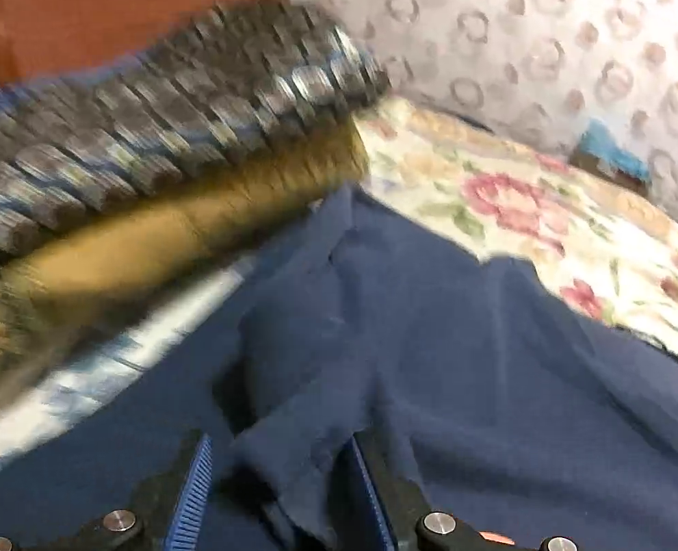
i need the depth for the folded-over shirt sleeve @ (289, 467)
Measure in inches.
4.1 inches
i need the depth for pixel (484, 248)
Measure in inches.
28.8 inches
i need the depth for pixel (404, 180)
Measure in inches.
35.3 inches
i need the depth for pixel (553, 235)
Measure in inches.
31.7 inches
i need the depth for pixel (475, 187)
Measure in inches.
36.1 inches
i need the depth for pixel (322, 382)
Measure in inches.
4.9 inches
